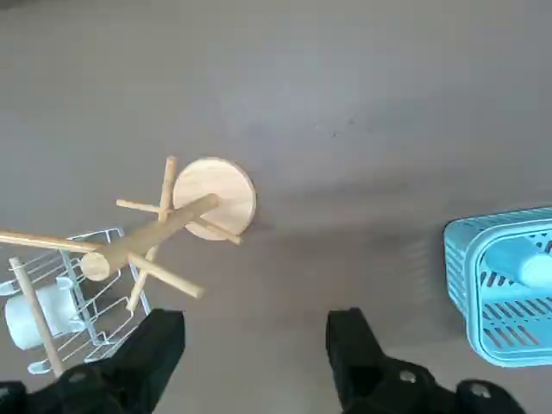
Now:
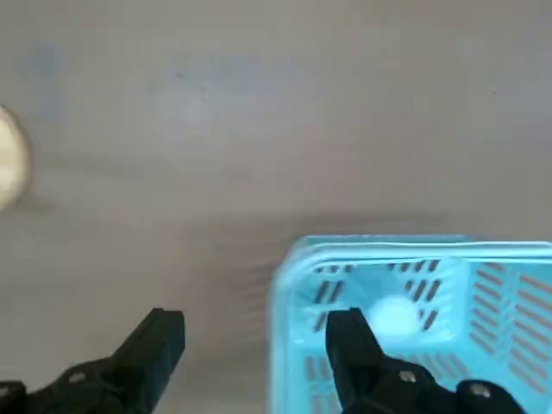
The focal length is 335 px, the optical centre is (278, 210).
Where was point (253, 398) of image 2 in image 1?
[423, 341]
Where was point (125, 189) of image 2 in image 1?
[322, 206]
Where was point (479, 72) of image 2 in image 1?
out of view
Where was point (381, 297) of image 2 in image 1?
[527, 256]
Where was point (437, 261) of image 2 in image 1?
out of view
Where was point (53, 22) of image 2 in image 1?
[266, 104]
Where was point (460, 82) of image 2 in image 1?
out of view
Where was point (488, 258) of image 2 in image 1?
out of view
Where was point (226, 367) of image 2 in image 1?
[402, 321]
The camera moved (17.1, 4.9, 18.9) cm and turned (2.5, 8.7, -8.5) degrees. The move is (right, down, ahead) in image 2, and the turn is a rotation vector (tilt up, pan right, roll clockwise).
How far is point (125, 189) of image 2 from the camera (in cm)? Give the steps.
In image 1: (322, 206)
Lens distortion: small
Corrected for the turn = (322, 206) rotated by (-2.5, -8.7, 8.5) degrees = (270, 223)
Shift in x = 270 - 125 = 145 px
Pixels from centre = 270 - 278 = -8 px
Depth = (focal length * move right - pixels from centre * move ahead) / shift = (335 * 17.1 - (-8) * 18.9) / 145 = (5728.5 - (-151.2)) / 145 = 5879.7 / 145 = 40.5 cm
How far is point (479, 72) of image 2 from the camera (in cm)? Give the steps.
In image 1: out of view, so can't triangulate
Depth ≈ 39.5 cm
